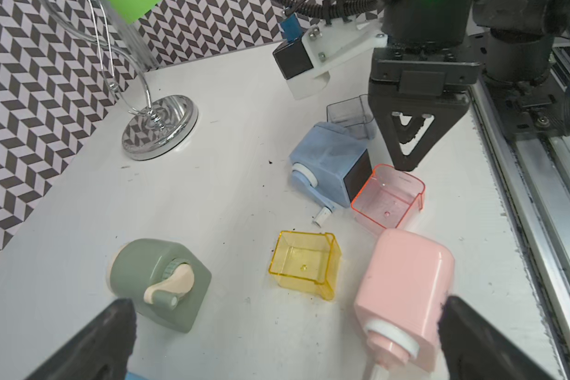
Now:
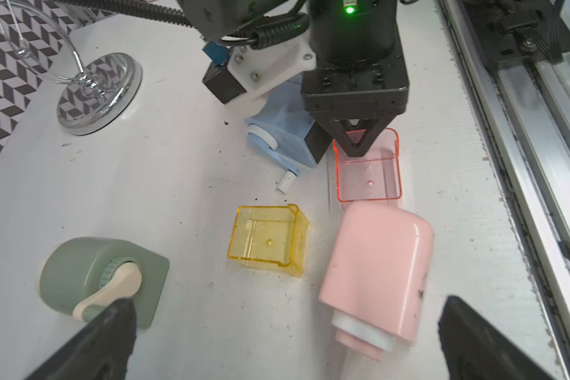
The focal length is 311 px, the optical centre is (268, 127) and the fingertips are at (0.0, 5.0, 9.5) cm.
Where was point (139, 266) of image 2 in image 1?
[192, 269]
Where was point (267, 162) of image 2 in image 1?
[306, 198]
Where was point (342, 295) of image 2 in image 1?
[375, 300]
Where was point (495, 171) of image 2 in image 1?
[512, 226]
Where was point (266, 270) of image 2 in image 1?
[300, 292]
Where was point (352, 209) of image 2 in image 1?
[386, 233]
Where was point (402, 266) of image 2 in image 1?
[427, 280]
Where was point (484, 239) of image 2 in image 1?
[501, 284]
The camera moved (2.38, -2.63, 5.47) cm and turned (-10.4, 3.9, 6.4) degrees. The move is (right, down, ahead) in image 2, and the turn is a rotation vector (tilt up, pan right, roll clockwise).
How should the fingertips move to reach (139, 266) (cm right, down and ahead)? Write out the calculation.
Same point in image 1: (192, 269)
Lens distortion: small
Corrected for the turn = (192, 269) rotated by (10.4, -3.9, -6.4) degrees = (187, 215)
Shift in y = 215 - 266 = -51 px
Pixels from centre = 215 - 127 = 88 px
Depth = (focal length * move down - pixels from centre * move ahead) / shift = (311 * (-2.63) - 88 * 5.47) / (-51) = (-817.93 - 481.36) / (-51) = -1299.29 / (-51) = 25.5 cm
Right of the camera ≈ -10.7 cm
Down from the camera ≈ 10.7 cm
From the fingertips = (right, down, depth) - fingertips = (-10.7, 10.7, 25.5) - (0.0, 5.0, 9.5) = (-10.7, 5.7, 16.0) cm
If I closed now, would that point be between the fingertips? no
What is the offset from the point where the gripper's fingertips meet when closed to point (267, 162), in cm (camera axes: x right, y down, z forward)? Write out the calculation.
Same point in image 1: (306, 198)
Lens distortion: small, but non-square pixels can throw off triangulation
Depth by eye ≈ 32.5 cm
Right of the camera ≈ -0.1 cm
Down from the camera ≈ 3.4 cm
From the fingertips = (right, down, depth) - fingertips = (-0.1, 3.4, 32.5) - (0.0, 5.0, 9.5) = (-0.1, -1.6, 23.0) cm
If I closed now, would that point be between the fingertips? no
